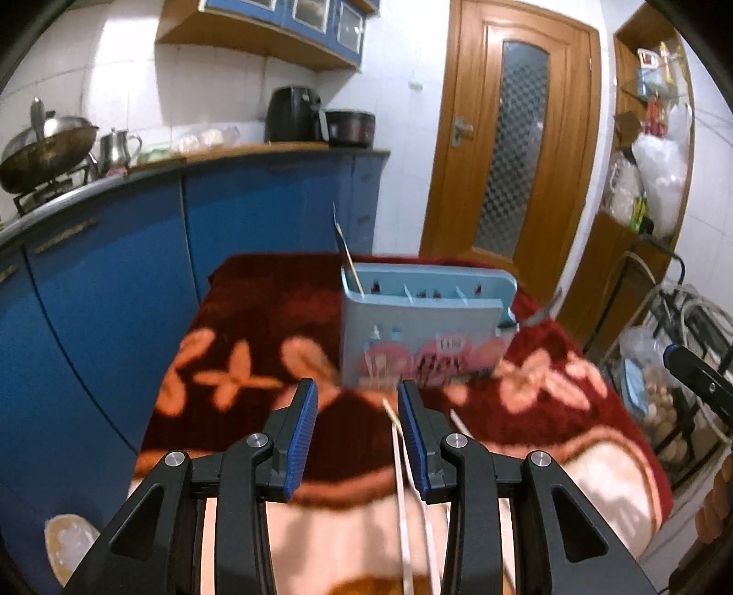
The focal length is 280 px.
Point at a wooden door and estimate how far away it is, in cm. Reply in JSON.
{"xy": [509, 137], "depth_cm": 111.6}
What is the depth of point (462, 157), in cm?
127.4
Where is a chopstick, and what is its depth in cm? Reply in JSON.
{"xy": [352, 269], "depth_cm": 25.8}
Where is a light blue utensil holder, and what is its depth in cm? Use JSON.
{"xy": [426, 329], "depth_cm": 24.4}
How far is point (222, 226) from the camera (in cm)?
65.1
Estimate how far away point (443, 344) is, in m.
0.258
